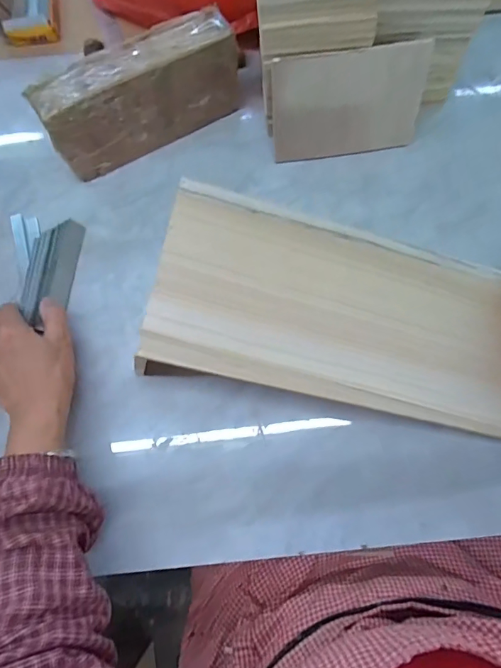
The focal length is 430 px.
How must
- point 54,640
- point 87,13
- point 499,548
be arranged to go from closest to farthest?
point 54,640
point 499,548
point 87,13

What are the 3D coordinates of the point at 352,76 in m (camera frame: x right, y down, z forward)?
(0.102, -0.257, 0.428)

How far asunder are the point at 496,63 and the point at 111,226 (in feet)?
1.68

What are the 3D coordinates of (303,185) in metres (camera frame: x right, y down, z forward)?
(0.060, -0.168, 0.484)

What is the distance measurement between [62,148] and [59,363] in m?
0.22

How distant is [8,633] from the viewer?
249mm

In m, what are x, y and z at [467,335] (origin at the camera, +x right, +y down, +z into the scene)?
(0.194, 0.002, 0.382)

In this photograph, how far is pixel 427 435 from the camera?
0.39 m

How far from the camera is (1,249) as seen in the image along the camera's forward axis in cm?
47.0

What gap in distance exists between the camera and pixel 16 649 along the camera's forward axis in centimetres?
24.4

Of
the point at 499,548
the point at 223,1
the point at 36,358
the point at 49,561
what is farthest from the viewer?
the point at 223,1

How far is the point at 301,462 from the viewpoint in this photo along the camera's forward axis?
40.0 centimetres

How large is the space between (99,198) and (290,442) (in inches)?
13.32

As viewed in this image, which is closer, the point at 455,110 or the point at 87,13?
the point at 455,110

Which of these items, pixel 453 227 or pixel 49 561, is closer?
pixel 49 561

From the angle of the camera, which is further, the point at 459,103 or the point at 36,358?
the point at 459,103

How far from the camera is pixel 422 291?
38.1 centimetres

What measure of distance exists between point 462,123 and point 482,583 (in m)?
0.48

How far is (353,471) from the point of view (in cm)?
39.4

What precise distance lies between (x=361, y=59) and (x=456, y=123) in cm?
14.8

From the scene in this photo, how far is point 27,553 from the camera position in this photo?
0.29 metres

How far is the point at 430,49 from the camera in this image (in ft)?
1.35

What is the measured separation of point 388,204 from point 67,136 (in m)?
0.34
